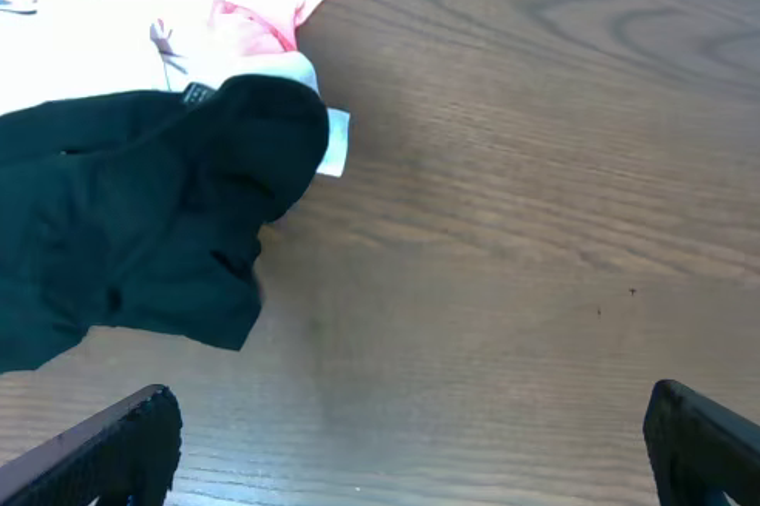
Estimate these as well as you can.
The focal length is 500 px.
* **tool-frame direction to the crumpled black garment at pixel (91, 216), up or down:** Down.
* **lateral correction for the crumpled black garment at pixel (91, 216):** Left by 18.4 cm.
